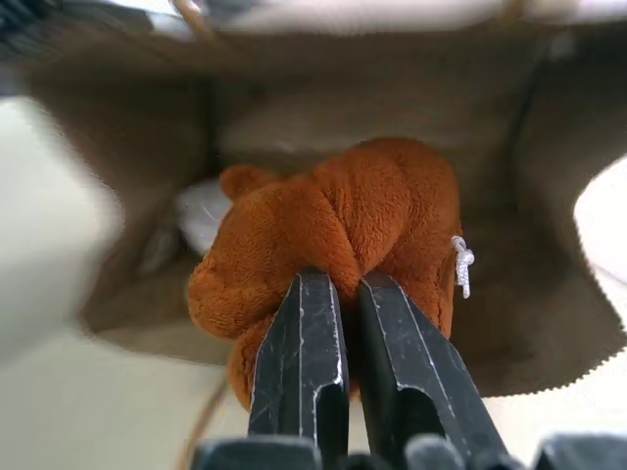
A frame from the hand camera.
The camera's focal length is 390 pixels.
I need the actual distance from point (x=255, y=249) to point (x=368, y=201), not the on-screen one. 0.033 metres
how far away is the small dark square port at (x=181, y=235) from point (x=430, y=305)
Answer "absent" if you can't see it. absent
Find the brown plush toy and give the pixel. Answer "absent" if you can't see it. (x=329, y=230)
